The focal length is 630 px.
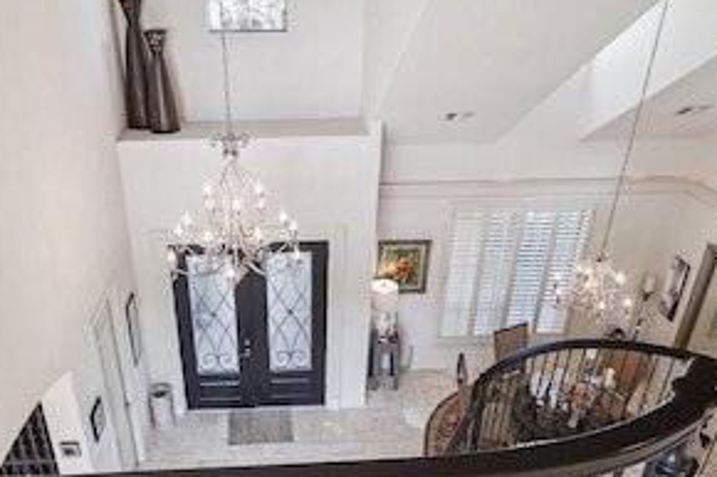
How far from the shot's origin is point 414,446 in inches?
254

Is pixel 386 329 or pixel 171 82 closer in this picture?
pixel 171 82

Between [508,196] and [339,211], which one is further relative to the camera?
[508,196]

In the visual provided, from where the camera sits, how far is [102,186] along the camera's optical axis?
16.2 ft

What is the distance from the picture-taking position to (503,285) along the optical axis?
24.6 feet

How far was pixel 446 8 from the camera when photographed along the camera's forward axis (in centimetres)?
380

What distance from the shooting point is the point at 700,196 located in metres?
7.02

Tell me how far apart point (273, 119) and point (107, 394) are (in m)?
2.99

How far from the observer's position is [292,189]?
5.77 meters

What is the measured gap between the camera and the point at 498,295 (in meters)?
7.53

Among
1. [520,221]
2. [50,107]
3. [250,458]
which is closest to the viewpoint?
[50,107]

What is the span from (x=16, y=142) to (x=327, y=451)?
4269 mm

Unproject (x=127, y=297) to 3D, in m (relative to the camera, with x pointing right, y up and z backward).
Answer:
(-2.22, -0.57, -5.72)

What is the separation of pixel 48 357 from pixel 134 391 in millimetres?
2147

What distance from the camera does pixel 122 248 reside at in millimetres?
5551

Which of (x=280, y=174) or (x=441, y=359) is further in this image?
(x=441, y=359)

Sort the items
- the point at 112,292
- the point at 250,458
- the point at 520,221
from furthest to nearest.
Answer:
the point at 520,221 > the point at 250,458 > the point at 112,292

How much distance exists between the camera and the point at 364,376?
6.77 meters

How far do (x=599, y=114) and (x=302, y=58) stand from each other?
2872 millimetres

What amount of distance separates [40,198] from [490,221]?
16.0 feet

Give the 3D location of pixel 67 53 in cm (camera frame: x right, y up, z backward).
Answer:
(-202, 127, -415)

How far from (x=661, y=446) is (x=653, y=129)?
609cm

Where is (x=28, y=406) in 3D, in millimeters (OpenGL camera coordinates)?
(-1899, -964, -3347)
